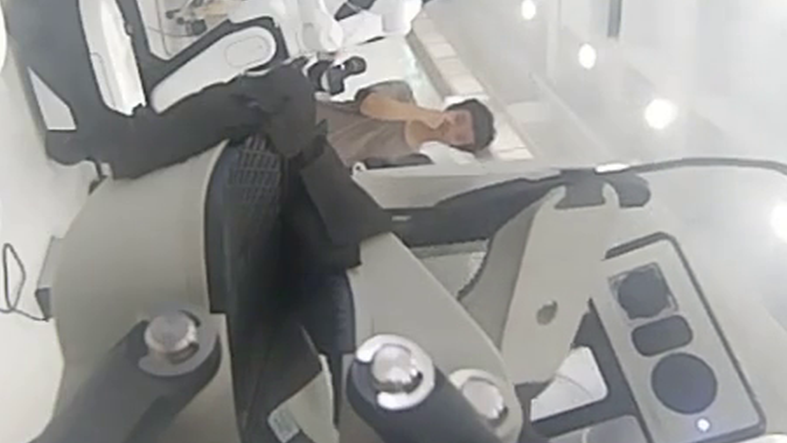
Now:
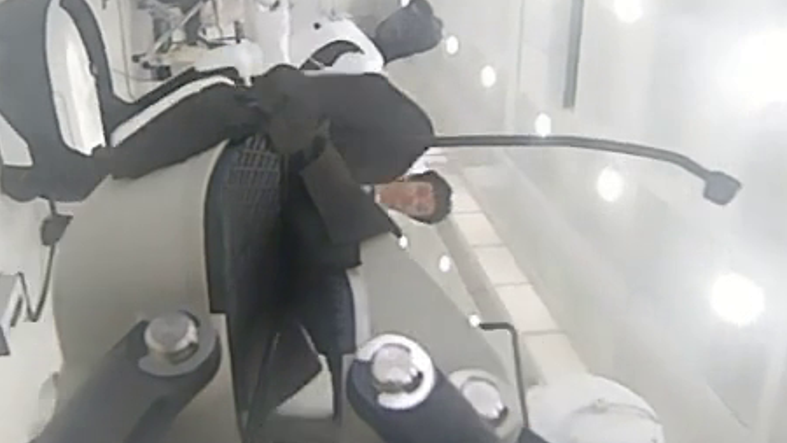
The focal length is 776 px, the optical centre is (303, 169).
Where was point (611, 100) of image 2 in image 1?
[658, 26]
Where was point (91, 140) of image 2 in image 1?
[131, 100]
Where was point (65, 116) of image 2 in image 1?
[104, 77]
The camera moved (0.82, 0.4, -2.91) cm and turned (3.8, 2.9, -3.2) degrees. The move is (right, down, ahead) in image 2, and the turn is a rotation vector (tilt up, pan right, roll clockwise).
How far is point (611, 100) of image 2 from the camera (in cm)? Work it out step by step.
Match in image 1: (658, 26)
Lens distortion: small
Without the rotation = (658, 26) rotated by (-3.8, -2.9, 3.2) degrees = (614, 99)
Disparity in x = 614 - 611 = 3 px, too small to triangulate
Depth ~ 581.1 cm
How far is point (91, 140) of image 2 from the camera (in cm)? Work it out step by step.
Match in image 1: (131, 100)
Lens distortion: small
Without the rotation = (131, 100) rotated by (-3.8, -2.9, 3.2) degrees = (93, 140)
Disparity in x = 93 - 91 = 2 px, too small to triangulate
Depth ~ 244.4 cm
